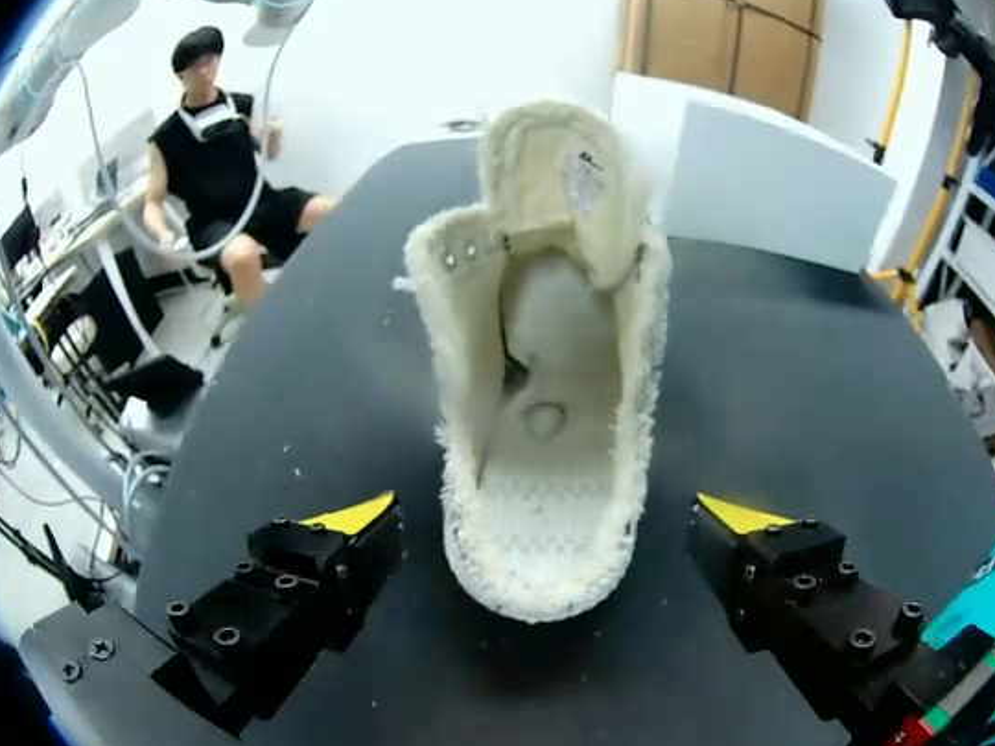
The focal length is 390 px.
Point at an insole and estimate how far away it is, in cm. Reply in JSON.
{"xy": [546, 474], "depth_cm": 17.0}
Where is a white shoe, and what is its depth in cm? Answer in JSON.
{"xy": [546, 391], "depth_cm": 20.4}
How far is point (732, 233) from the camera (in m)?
0.35
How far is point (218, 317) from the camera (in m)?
1.22
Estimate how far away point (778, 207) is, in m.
0.33
